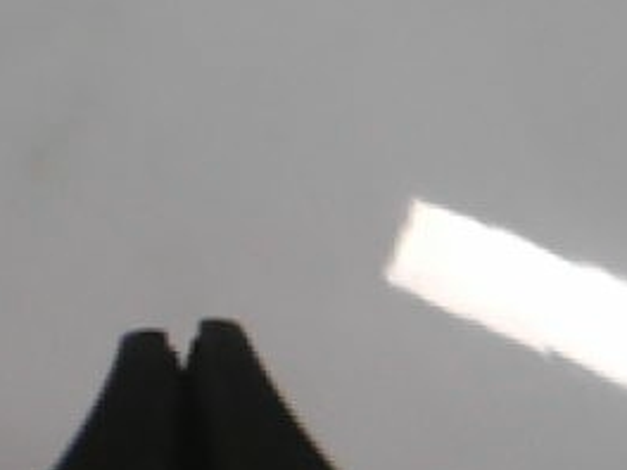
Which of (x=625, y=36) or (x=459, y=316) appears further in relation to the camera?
(x=625, y=36)

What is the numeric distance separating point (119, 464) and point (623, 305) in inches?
10.06

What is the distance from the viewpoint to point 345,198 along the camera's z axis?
1.110 feet

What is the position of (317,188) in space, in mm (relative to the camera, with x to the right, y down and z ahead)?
(1, -13, 339)

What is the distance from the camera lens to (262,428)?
0.310 ft

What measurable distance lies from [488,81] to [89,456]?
282 mm

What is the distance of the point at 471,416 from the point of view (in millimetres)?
312

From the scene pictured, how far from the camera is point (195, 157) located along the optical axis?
13.54 inches

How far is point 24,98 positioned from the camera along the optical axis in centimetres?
35.3

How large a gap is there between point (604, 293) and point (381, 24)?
10.5cm

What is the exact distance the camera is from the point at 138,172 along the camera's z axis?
0.342 meters

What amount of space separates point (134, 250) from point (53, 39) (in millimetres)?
81

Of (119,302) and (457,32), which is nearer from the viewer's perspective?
(119,302)

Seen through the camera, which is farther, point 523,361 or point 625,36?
point 625,36

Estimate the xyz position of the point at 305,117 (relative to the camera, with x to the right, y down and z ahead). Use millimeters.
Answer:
(-2, -35, 350)

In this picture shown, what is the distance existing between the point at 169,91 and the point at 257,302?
0.245 feet

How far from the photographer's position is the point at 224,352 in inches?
4.31

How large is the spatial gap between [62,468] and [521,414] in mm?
237

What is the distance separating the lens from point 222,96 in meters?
0.353

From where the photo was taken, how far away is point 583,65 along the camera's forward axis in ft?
1.171

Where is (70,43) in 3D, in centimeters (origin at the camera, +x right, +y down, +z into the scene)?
(-7.8, -6.1, 36.3)
